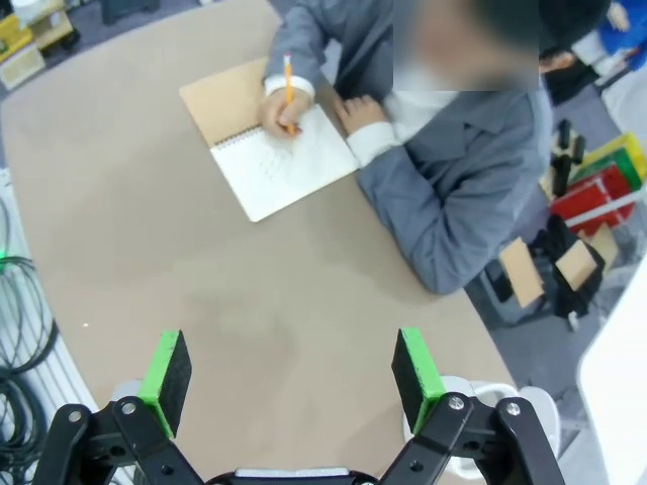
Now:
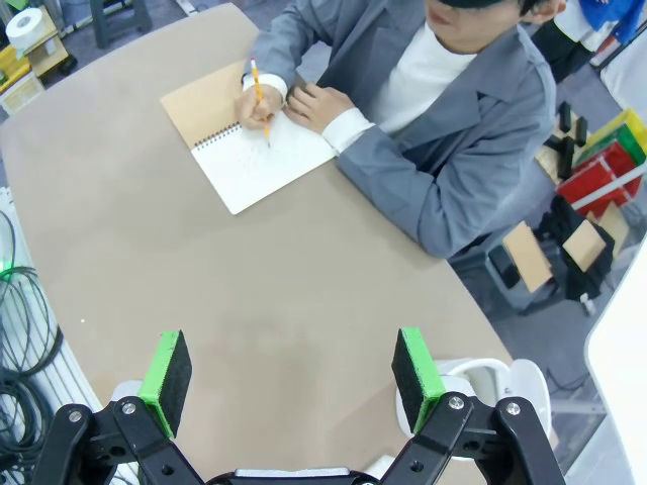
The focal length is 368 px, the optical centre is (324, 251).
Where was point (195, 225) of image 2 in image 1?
[211, 231]
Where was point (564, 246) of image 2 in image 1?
[557, 263]
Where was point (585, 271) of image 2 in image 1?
[576, 290]
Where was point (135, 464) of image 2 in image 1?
[133, 465]
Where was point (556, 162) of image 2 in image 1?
[552, 178]
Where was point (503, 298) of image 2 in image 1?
[496, 311]
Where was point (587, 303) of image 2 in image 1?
[572, 320]
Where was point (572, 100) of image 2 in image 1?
[573, 118]
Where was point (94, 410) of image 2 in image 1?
[93, 410]
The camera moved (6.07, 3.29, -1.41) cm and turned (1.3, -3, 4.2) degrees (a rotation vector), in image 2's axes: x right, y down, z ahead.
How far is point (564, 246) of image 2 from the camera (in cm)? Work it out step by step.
Same point in image 1: (557, 263)
Lens distortion: too large to triangulate
Depth by eye ≈ 123.0 cm
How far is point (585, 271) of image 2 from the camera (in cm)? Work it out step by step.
Same point in image 1: (576, 290)
Lens distortion: too large to triangulate
Depth by eye ≈ 118.6 cm
